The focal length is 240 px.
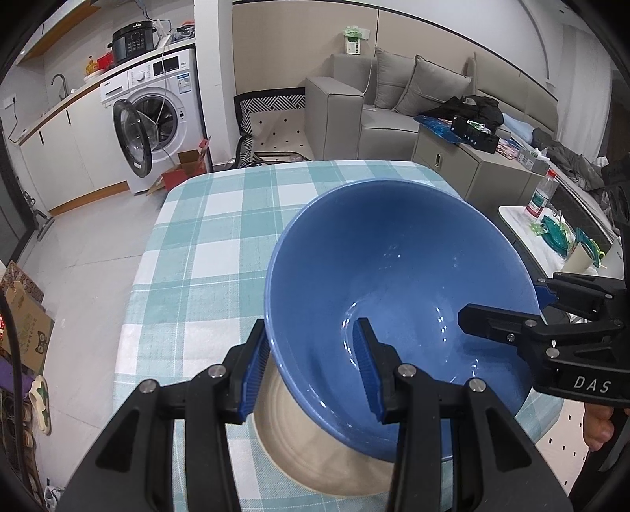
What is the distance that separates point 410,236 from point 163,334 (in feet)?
1.01

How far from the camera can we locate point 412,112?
1262 mm

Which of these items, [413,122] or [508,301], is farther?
[413,122]

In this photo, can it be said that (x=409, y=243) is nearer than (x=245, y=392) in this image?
No

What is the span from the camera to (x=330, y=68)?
4.449ft

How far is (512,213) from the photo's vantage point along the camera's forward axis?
0.64 metres

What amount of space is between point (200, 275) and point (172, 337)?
0.10 m

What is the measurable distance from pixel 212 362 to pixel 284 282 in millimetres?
198

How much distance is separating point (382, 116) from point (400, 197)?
1375 mm

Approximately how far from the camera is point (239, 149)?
1.48 meters

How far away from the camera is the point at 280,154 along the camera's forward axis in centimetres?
154.3

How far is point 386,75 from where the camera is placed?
118.4 centimetres

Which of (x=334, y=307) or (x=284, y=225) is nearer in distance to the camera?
(x=334, y=307)

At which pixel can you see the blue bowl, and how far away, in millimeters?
(398,275), 184 millimeters

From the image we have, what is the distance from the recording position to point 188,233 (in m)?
0.39

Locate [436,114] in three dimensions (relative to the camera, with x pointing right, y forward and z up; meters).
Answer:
(0.773, 1.164, 0.930)

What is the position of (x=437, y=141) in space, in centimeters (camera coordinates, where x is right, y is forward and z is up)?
(50.4, 80.4, 49.4)

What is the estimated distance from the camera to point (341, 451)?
0.18m
